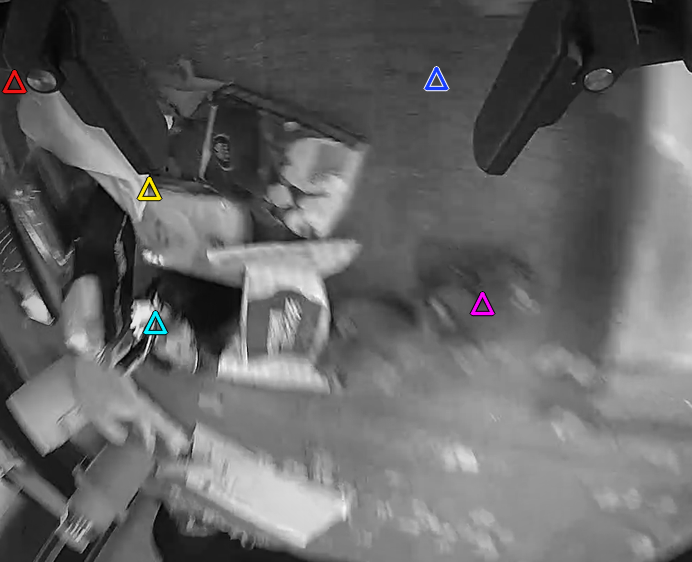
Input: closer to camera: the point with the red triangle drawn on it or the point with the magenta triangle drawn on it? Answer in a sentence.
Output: The nearer one is the point with the magenta triangle drawn on it.
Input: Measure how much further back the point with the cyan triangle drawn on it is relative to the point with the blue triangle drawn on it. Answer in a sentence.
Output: My estimate is 7.3 cm.
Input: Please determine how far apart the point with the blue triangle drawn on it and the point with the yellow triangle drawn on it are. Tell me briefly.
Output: About 16.1 cm.
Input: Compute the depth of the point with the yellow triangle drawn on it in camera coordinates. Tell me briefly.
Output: Looks like 21.7 cm.
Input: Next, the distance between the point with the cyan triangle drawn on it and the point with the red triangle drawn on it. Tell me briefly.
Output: Roughly 22.8 cm.
